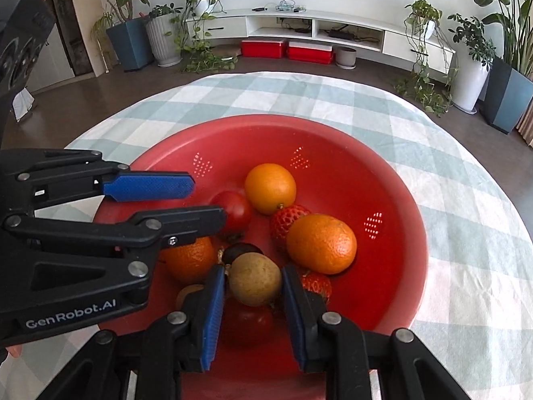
To pan the camera from the orange near (x=322, y=243) toward the small dark red oval fruit near (x=234, y=203), which way should it turn, left or right?
(a) left (b) right
(a)
If the small dark red oval fruit near (x=234, y=203) is pushed straight away from the orange near (x=322, y=243), which way does the small dark red oval fruit near (x=234, y=203) slide in the image, right or left?
(a) left (b) right
(a)
